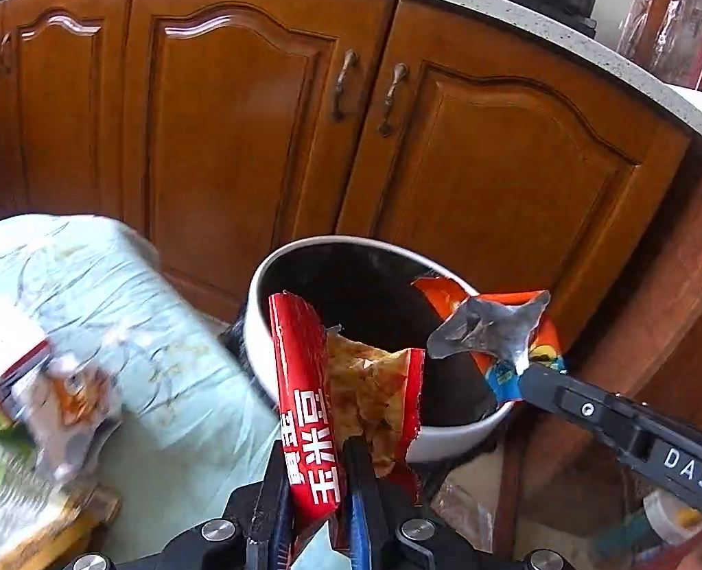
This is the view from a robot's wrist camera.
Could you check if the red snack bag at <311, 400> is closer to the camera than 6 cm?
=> No
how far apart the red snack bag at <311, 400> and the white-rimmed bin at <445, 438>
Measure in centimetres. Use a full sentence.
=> The Euclidean distance from the red snack bag at <311, 400> to the white-rimmed bin at <445, 438> measures 14.3 cm.
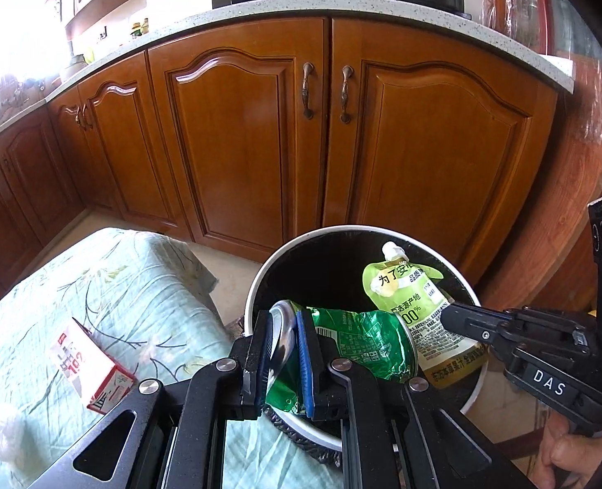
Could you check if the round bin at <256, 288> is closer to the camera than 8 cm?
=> No
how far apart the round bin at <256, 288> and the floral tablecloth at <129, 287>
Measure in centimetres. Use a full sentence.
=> The Euclidean distance from the round bin at <256, 288> to the floral tablecloth at <129, 287> measures 14.0 cm.
